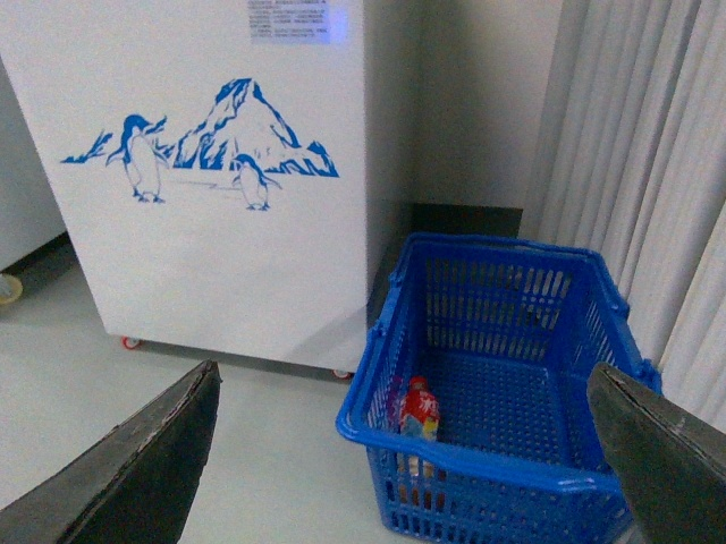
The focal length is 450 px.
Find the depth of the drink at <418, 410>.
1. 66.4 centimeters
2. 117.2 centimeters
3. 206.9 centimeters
1. 66.4 centimeters
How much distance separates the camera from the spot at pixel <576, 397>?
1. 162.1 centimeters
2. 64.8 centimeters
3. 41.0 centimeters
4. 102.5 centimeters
2. 64.8 centimeters
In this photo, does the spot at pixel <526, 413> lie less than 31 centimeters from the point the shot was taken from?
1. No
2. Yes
1. No
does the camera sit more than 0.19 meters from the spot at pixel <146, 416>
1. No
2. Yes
1. No
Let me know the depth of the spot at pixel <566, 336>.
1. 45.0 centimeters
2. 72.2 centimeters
2. 72.2 centimeters
